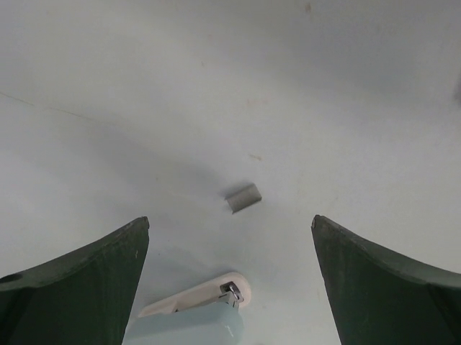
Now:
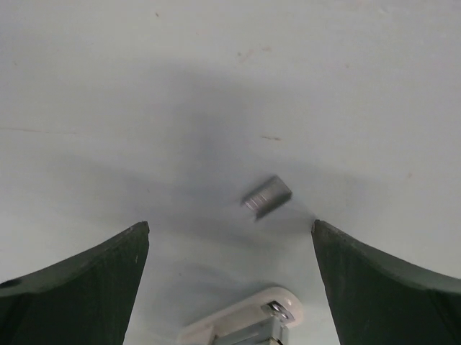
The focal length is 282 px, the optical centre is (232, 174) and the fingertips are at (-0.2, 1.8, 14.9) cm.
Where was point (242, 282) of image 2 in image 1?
[209, 266]
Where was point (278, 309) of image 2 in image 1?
[232, 289]
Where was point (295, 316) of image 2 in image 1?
[245, 297]
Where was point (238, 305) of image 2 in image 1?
[200, 286]
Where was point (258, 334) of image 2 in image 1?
[216, 302]
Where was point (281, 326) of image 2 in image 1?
[234, 301]
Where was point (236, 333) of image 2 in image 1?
[194, 306]
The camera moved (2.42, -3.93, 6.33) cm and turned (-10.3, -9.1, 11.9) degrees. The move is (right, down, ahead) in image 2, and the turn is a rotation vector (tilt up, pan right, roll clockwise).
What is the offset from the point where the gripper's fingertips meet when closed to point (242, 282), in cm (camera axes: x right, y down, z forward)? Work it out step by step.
Match in image 1: (209, 266)
Lens distortion: small
Without the rotation = (209, 266) rotated by (10.3, 9.1, -11.9) degrees = (267, 211)
Disparity in y = 211 − 282 = -71 px
Pixels from centre = 211 − 174 = 37 px
Depth = (focal length × move down − pixels from centre × move ahead) / disparity = (282 × (-3.93) − 37 × 6.33) / (-71) = (-1108.26 − 234.21) / (-71) = -1342.47 / (-71) = 18.9 cm
Right of the camera = (x − centre x) × depth / focal length = (242 − 232) × 18.9 / 282 = 0.7 cm
Down from the camera = (y − centre y) × depth / focal length = (282 − 174) × 18.9 / 282 = 7.2 cm
Offset = (right, down, depth) − fingertips = (0.7, 7.2, 18.9) − (-0.2, 1.8, 14.9) = (0.9, 5.4, 4.0) cm
If I closed now, would that point be between the fingertips? no
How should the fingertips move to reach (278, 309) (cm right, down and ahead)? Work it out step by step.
Match in image 1: (232, 289)
Lens distortion: small
Without the rotation = (232, 289) rotated by (10.3, 9.1, -11.9) degrees = (294, 228)
Disparity in y = 228 − 309 = -81 px
Pixels from centre = 228 − 174 = 54 px
Depth = (focal length × move down − pixels from centre × move ahead) / disparity = (282 × (-3.93) − 54 × 6.33) / (-81) = (-1108.26 − 341.82) / (-81) = -1450.08 / (-81) = 17.9 cm
Right of the camera = (x − centre x) × depth / focal length = (278 − 232) × 17.9 / 282 = 2.9 cm
Down from the camera = (y − centre y) × depth / focal length = (309 − 174) × 17.9 / 282 = 8.6 cm
Offset = (right, down, depth) − fingertips = (2.9, 8.6, 17.9) − (-0.2, 1.8, 14.9) = (3.1, 6.8, 3.0) cm
If I closed now, would that point be between the fingertips? no
